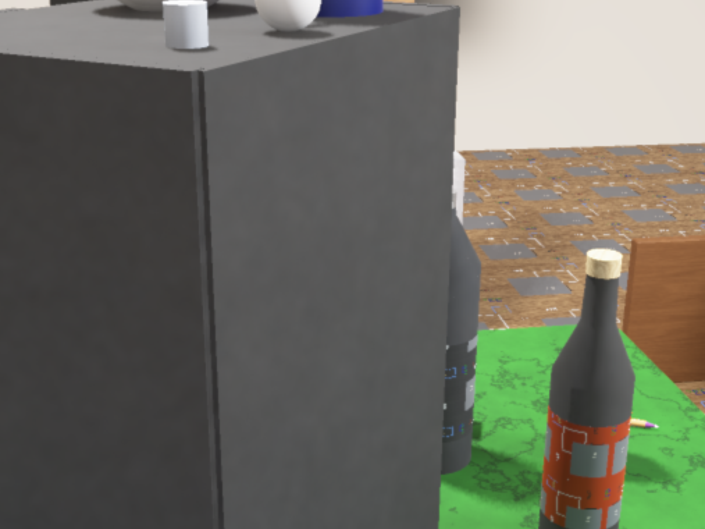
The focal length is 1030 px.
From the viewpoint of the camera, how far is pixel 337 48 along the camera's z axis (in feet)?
1.989

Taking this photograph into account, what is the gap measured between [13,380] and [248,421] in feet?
0.484

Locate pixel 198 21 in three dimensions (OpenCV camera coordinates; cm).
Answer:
(-8.4, -13.1, 55.7)

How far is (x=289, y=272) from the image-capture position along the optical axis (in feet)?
1.961

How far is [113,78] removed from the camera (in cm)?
50.8

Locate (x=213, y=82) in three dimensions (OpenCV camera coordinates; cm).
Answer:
(-6.7, -8.8, 49.8)

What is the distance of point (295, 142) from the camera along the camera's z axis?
57.9cm

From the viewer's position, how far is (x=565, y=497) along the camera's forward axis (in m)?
0.954

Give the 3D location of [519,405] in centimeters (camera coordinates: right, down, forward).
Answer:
(20.8, 17.6, 127.9)

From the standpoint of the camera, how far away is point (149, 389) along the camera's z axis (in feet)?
1.843

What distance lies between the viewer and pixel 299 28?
62.2 cm

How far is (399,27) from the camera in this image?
26.79 inches

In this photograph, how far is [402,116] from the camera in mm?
708
